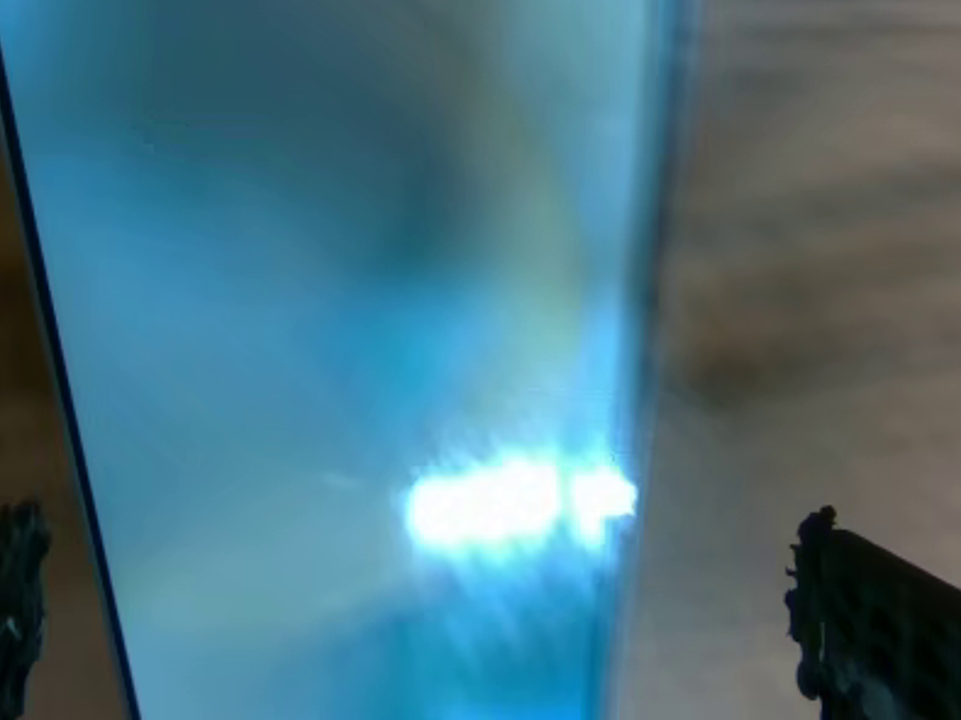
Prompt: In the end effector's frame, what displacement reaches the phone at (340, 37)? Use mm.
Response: Left by 9 mm; up by 57 mm; forward by 23 mm

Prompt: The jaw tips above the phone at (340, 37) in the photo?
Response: No

